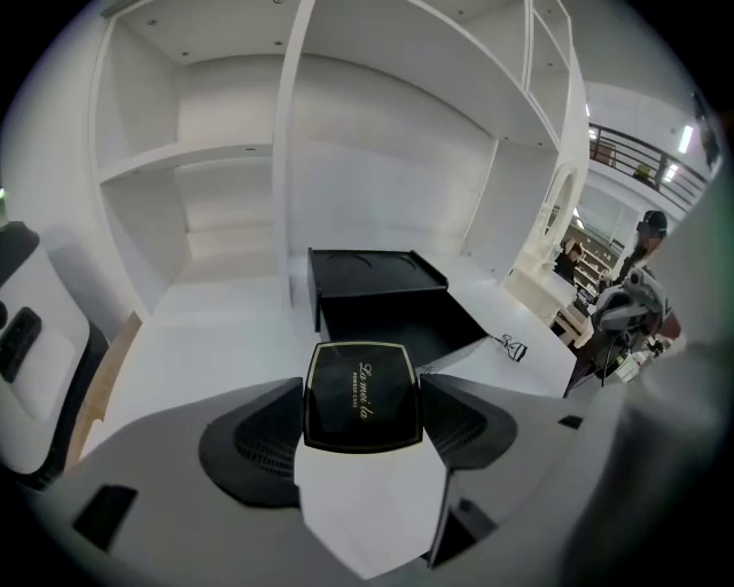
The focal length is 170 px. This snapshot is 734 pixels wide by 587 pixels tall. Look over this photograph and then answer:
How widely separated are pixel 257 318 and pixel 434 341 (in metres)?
0.30

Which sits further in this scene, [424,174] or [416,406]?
[424,174]

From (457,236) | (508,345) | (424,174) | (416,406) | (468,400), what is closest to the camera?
(468,400)

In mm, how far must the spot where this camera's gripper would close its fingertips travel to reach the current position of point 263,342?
193

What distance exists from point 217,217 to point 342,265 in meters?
0.35

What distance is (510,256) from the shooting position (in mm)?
497

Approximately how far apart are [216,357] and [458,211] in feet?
2.56

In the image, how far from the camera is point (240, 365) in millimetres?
188

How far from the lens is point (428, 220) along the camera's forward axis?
0.55 m

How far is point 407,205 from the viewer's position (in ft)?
1.62

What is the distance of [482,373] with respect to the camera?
0.24m

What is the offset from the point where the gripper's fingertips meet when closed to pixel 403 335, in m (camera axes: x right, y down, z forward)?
(0.057, 0.016, 0.174)

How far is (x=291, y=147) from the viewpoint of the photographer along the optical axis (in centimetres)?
30.1

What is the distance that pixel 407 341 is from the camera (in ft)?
0.91

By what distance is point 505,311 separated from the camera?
1.355ft

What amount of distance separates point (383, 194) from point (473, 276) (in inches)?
15.44

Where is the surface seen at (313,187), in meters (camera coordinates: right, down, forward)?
(-0.126, -0.263, 0.376)

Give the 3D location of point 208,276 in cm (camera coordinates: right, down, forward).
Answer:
(-34.1, -3.8, 29.9)

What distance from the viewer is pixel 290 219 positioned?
0.40 m

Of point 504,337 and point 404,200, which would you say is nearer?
point 504,337

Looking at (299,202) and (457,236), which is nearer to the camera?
(299,202)

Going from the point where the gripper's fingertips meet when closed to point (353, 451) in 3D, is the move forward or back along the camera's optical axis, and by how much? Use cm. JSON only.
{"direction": "back", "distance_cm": 3.4}

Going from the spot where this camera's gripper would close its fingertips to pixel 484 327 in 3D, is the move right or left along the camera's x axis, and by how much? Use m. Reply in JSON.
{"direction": "right", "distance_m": 0.260}

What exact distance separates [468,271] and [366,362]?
594 millimetres

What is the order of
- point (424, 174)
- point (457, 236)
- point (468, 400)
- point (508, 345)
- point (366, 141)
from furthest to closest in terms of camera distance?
point (457, 236), point (424, 174), point (366, 141), point (508, 345), point (468, 400)

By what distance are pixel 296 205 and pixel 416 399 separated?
45.6 cm

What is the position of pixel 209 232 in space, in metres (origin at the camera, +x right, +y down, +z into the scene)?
(-0.396, -0.159, 0.337)
